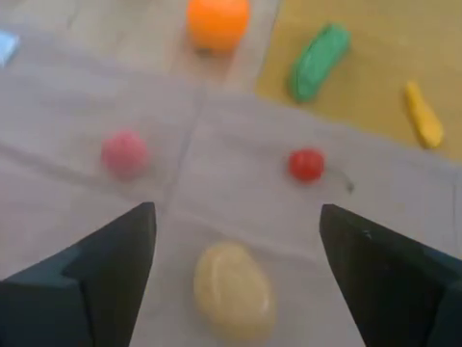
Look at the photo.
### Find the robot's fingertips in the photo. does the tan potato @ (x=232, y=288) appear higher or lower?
Lower.

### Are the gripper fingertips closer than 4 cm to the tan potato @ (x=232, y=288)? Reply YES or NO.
NO.

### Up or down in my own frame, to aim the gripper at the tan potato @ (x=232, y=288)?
Down.

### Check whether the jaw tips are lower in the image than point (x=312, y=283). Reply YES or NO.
NO.

